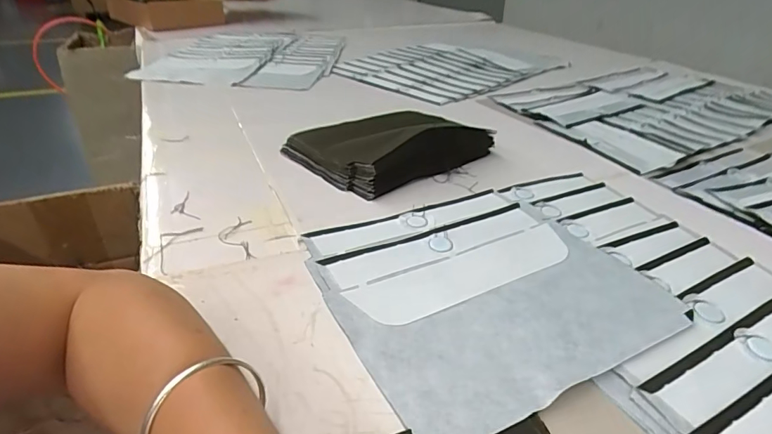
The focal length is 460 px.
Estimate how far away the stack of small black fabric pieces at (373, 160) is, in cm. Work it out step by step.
Endpoints: (308, 170), (494, 132)
True size ≈ 29.3 cm
Size in the image = √((494 - 308)² + (170 - 132)²) = 190 px
Distance from the camera = focal length × true size / size in the image = 460 × 29.3 / 190 = 70.9 cm
